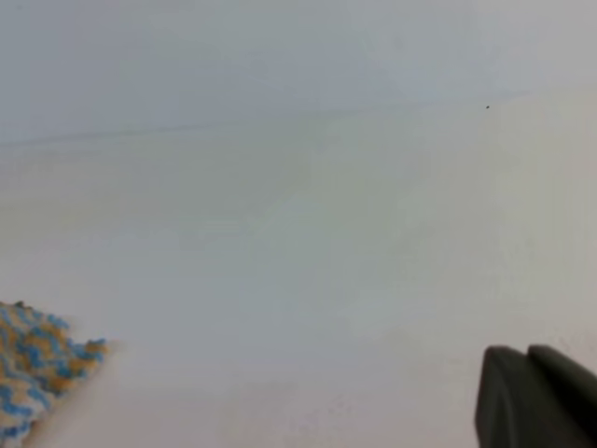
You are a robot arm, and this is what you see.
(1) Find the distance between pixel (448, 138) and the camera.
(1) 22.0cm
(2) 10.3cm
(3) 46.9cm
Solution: (3) 46.9cm
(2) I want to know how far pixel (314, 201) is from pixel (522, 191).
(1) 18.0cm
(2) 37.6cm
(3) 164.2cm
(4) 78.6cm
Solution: (1) 18.0cm
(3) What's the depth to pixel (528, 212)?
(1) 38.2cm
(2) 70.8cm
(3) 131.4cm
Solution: (1) 38.2cm
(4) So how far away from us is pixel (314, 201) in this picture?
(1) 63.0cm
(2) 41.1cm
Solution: (2) 41.1cm
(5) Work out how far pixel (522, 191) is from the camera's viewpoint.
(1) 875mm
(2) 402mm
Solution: (2) 402mm
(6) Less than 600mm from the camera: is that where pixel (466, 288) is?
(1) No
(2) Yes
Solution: (2) Yes
